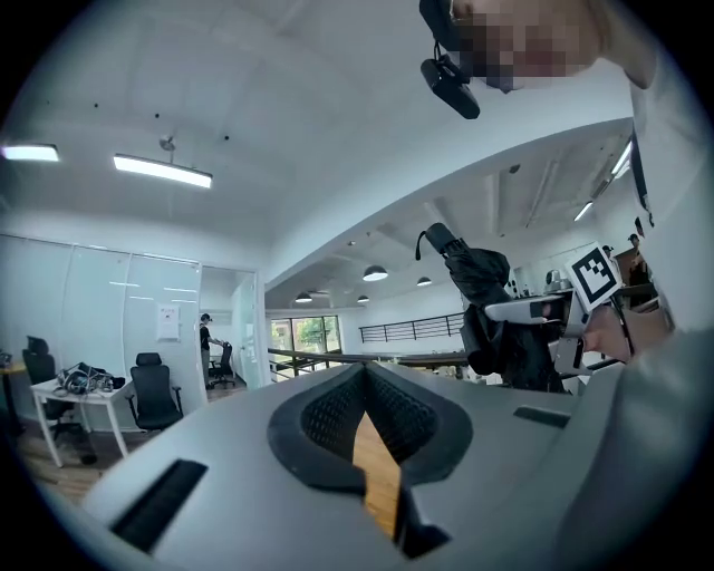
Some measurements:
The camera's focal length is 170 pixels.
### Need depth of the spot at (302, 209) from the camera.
217.9 cm

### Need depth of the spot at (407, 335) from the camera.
691.6 cm

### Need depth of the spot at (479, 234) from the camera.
504.2 cm

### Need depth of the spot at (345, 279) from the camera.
673.9 cm

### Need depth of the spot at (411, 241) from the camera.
527.7 cm

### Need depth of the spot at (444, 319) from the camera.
621.2 cm

